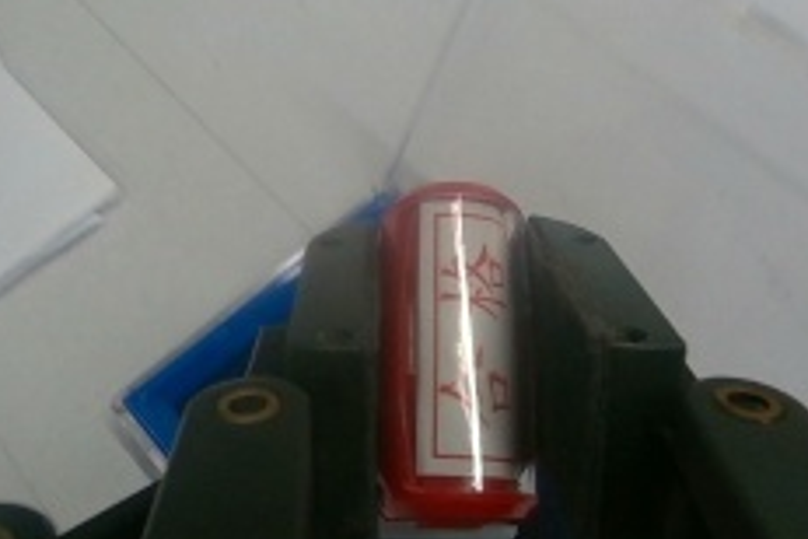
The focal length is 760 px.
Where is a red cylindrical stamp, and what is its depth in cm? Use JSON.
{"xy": [452, 460], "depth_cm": 9.0}
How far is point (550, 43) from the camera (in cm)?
23.9
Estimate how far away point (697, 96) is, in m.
0.23
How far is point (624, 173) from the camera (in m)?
0.22
